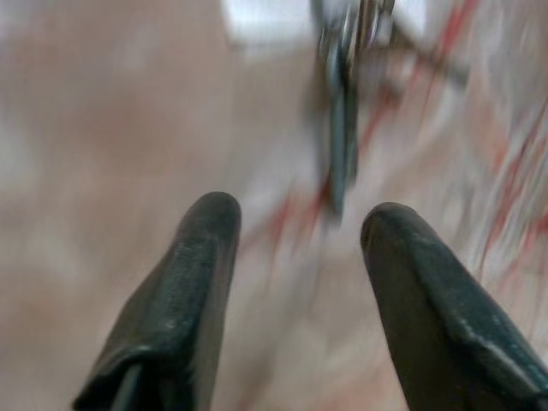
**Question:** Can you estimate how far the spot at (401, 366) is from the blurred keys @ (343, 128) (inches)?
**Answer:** Best guess: 3.4in.

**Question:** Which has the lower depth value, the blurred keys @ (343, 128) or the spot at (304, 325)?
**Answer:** The nearer one is the blurred keys @ (343, 128).

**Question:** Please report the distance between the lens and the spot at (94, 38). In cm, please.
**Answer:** The spot at (94, 38) sits about 8.2cm away.

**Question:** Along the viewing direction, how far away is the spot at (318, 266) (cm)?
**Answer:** The spot at (318, 266) sits about 15.6cm away.

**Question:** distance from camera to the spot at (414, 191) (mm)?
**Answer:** Close to 184mm.

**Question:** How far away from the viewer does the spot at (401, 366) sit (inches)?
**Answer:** The camera is 2.9in from the spot at (401, 366).

